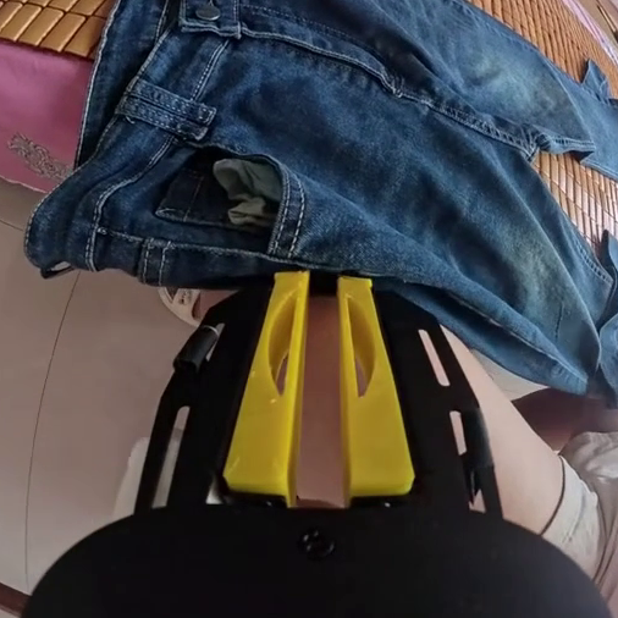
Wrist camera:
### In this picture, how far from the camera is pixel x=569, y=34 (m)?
0.580m

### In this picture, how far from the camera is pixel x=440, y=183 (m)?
0.307m

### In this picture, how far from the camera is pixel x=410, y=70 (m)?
0.301m

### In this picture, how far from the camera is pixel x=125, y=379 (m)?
0.808m

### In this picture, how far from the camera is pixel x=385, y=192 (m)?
0.297m

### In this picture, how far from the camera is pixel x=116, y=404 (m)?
0.796m

